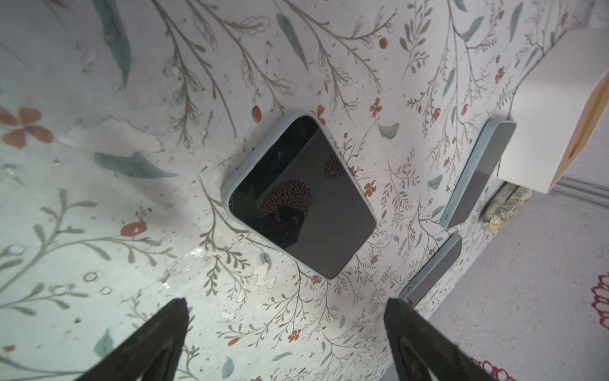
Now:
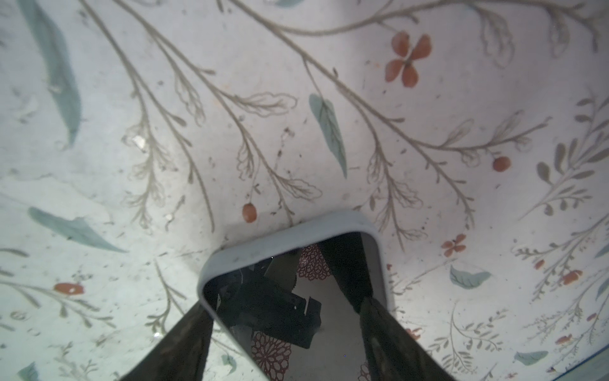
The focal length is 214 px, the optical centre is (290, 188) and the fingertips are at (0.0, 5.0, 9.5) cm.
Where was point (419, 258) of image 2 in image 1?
[360, 123]
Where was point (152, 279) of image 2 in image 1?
[199, 196]
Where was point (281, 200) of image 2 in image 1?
[274, 98]
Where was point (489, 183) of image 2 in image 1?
[381, 57]
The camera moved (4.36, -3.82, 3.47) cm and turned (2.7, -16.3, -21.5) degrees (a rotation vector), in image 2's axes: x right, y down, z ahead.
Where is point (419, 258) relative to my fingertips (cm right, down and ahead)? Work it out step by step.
Match in image 1: (360, 123)
Lens distortion: small, but non-square pixels can throw off triangulation
Estimated depth ≈ 9.8 cm
Right of the camera ≈ 6.0 cm
Down from the camera ≈ 3.0 cm
From the fingertips = (right, down, depth) - fingertips = (6.0, 3.0, 9.8) - (0.0, 5.0, 9.5) = (6.0, -2.0, 0.3) cm
Between the fingers? no
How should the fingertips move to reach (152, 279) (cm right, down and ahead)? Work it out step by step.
Match in image 1: (199, 196)
Lens distortion: small
Without the rotation = (199, 196) rotated by (-2.7, 16.3, 21.5) degrees = (265, 184)
Parallax in x = 265 - 152 = 113 px
Pixels from centre = 265 - 290 = -25 px
Depth = (focal length · move right - pixels from centre · move ahead) / parallax = (214 · 4.36 - (-25) · 3.47) / 113 = (933.04 - (-86.75)) / 113 = 1019.79 / 113 = 9.0 cm
Right of the camera ≈ -5.8 cm
Down from the camera ≈ 3.6 cm
From the fingertips = (right, down, depth) - fingertips = (-5.8, 3.6, 9.0) - (0.0, 5.0, 9.5) = (-5.8, -1.4, -0.5) cm
Between the fingers? no
